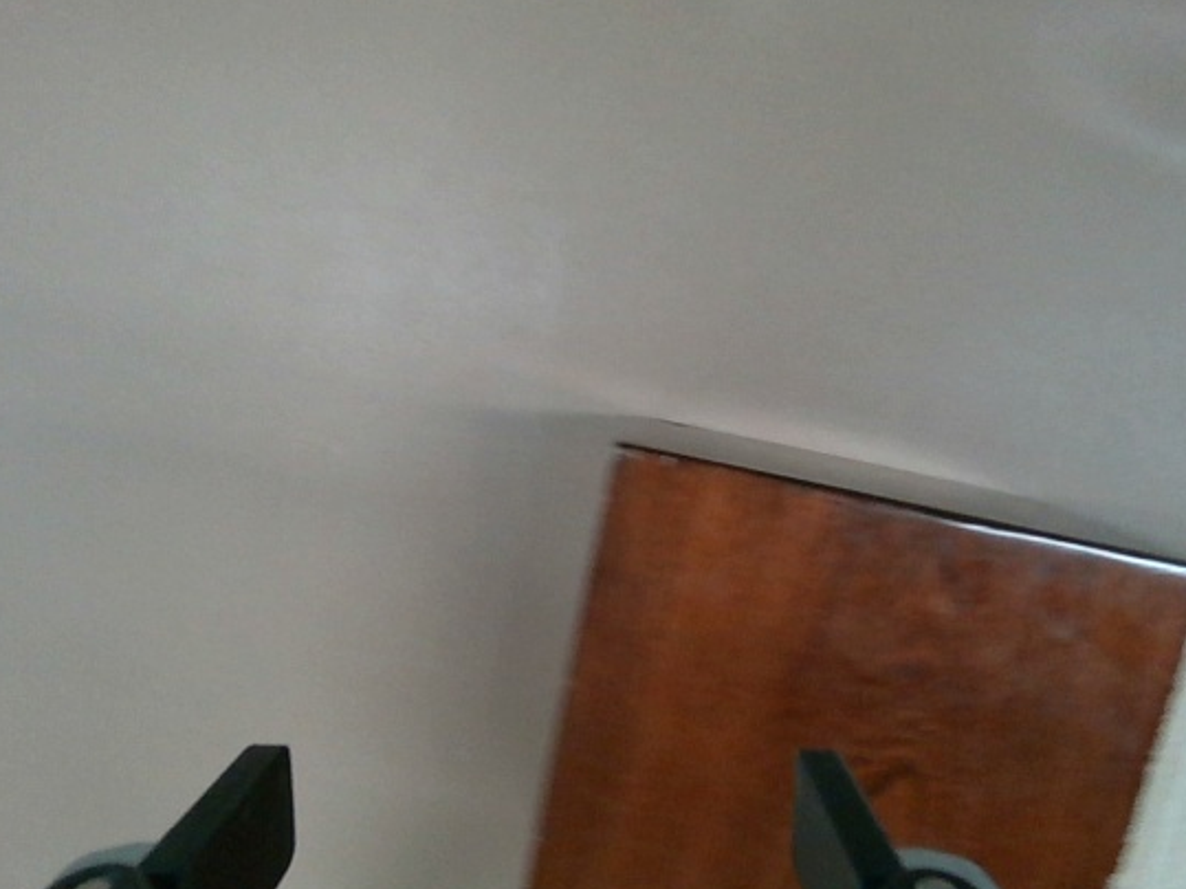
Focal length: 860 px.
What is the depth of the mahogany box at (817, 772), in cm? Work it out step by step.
True span ~ 25.2 cm
Endpoints: (562, 715), (1120, 841)
Span in the image = sqrt((1120 - 562)**2 + (841 - 715)**2) = 572 px
Distance = focal length * true span / span in the image = 860 * 25.2 / 572 = 37.9 cm
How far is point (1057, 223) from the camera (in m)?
0.541
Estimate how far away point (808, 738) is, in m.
0.384
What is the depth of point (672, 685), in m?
0.390
